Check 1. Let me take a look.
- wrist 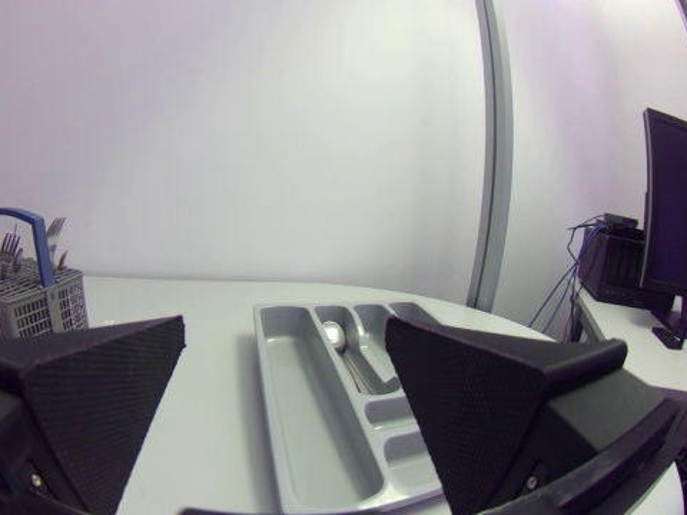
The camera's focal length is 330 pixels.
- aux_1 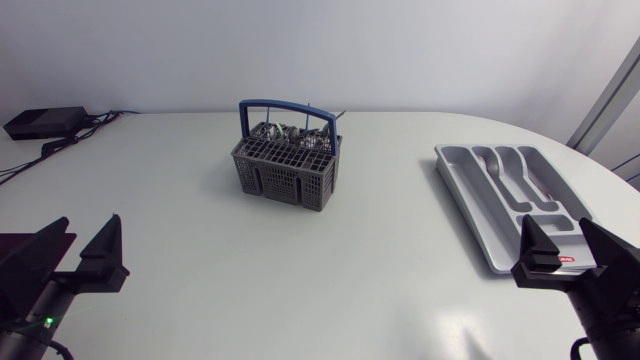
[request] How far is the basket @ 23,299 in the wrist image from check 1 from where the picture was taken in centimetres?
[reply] approximately 23.3cm
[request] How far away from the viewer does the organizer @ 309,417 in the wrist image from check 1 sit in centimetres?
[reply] approximately 33.3cm
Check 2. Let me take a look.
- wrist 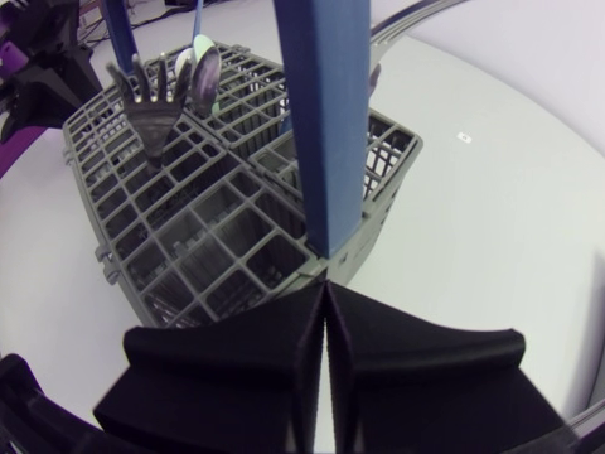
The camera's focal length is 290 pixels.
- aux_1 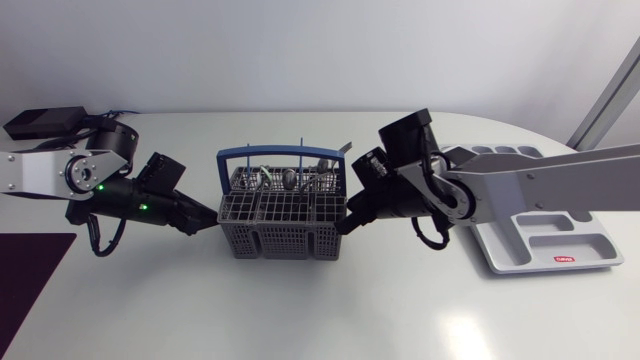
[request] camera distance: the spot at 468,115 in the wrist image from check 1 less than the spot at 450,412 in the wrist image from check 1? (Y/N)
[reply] N
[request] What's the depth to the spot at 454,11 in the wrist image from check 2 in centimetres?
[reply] approximately 38.2cm
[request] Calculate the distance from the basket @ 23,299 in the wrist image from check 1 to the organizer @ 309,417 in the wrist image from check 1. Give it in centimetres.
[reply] approximately 36.2cm
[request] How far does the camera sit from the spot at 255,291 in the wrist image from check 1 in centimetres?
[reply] approximately 71.0cm
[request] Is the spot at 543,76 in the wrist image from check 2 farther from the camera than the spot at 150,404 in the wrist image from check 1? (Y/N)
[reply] Y
